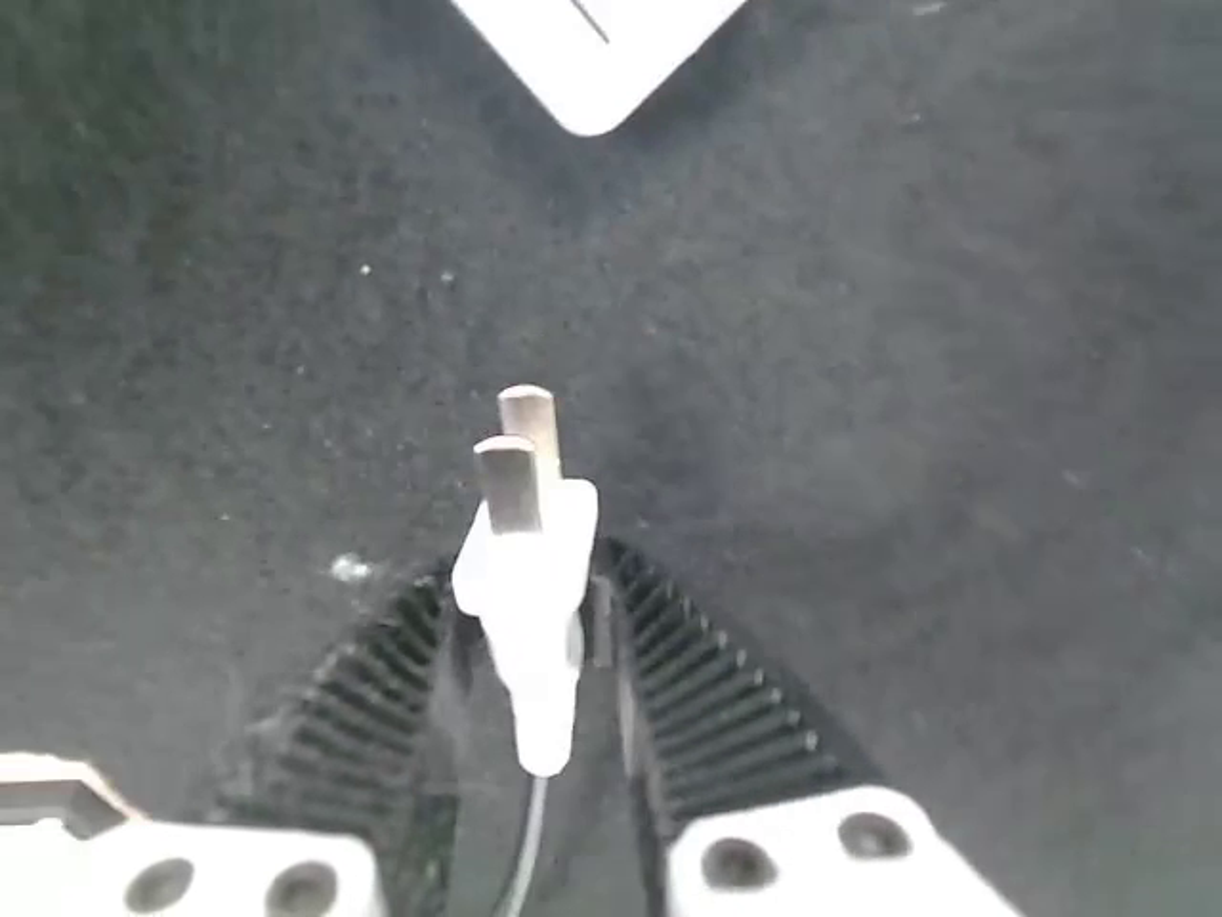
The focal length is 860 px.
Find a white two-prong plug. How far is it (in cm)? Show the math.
Location: (526, 619)
Opposite edges: (455, 572), (586, 585)
Apparent size = √((586 − 455)² + (585 − 572)²) = 132 px
Real size ≈ 1.8 cm
Depth = focal length × real size / apparent size = 860 × 1.8 / 132 = 11.7 cm
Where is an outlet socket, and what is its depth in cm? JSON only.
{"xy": [596, 54], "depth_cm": 9.2}
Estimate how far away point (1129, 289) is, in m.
0.125
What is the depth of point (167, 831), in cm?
7.5
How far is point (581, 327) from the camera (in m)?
0.126
